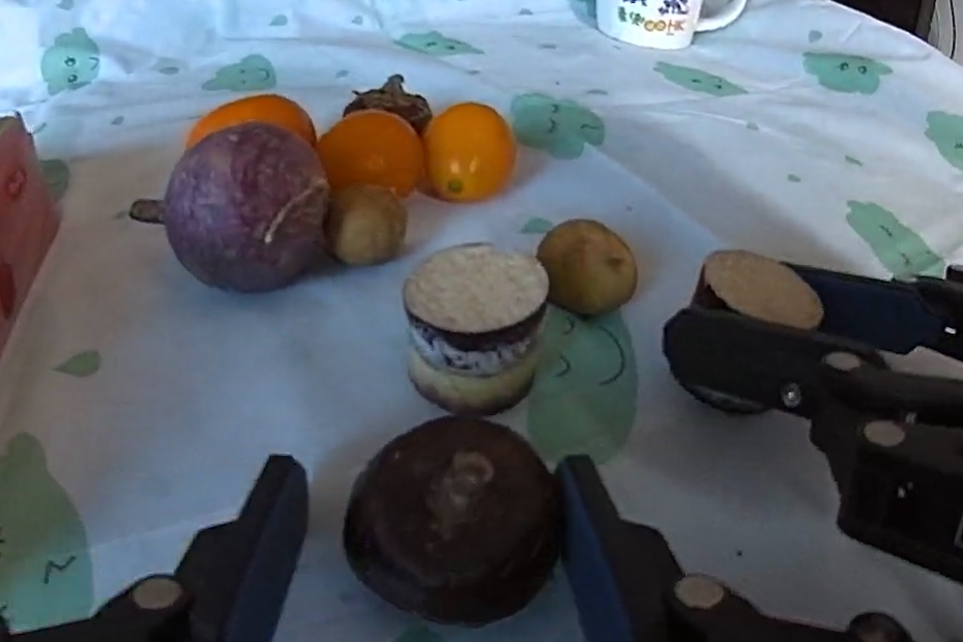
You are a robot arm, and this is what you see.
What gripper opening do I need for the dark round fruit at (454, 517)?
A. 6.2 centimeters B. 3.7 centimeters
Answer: B
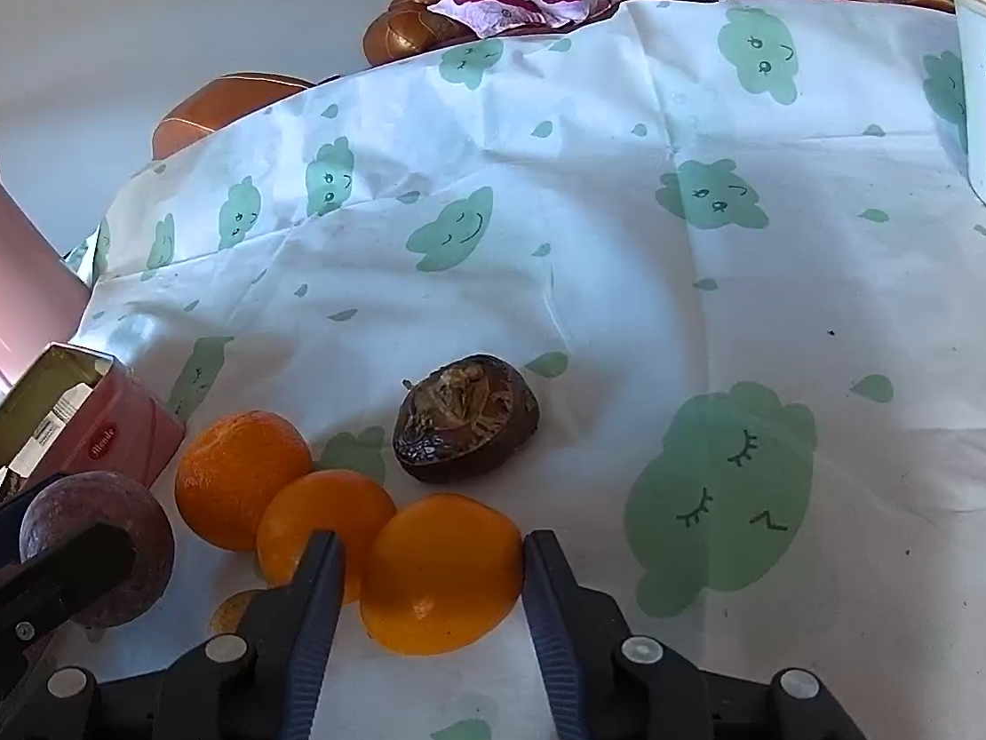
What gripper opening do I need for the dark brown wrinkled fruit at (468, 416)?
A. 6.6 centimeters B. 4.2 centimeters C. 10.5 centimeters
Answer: B
